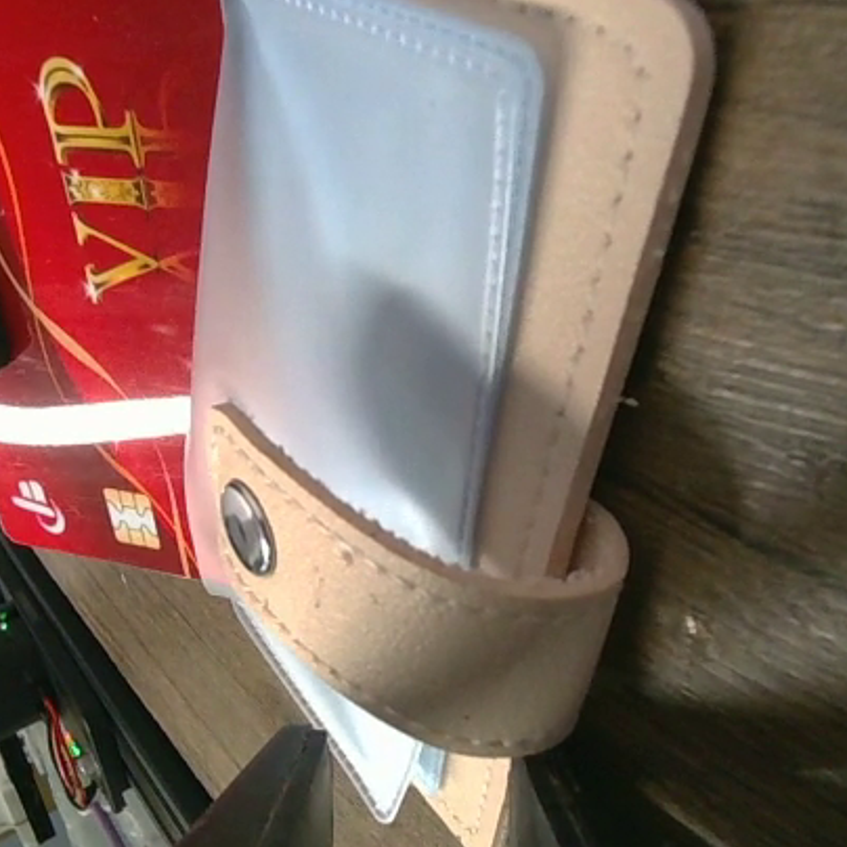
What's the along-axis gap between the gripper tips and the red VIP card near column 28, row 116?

1.3in forward.

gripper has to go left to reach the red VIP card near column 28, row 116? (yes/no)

yes

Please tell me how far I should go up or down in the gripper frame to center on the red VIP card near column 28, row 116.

The gripper should go 2.7in up.

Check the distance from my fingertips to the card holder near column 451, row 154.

2.6in from the fingertips.

